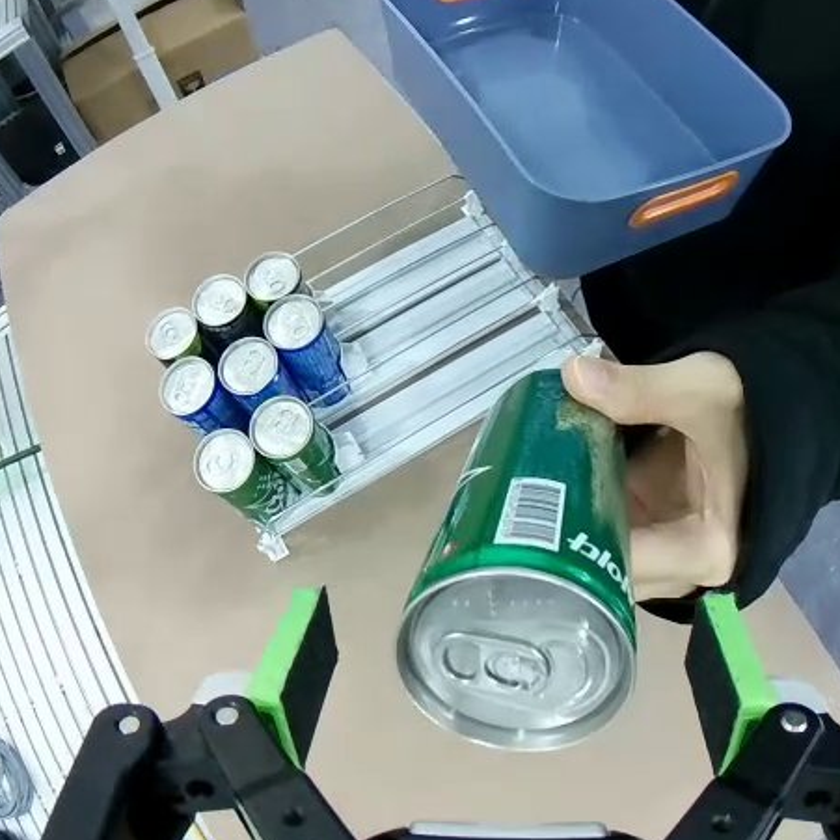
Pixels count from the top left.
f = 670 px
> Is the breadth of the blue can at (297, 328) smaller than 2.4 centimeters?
no
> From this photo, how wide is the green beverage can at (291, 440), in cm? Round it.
5 centimeters
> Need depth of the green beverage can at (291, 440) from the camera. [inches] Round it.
20 inches
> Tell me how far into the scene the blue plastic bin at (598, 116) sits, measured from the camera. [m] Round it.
0.48 meters
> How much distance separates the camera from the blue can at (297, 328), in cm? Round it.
53 centimeters
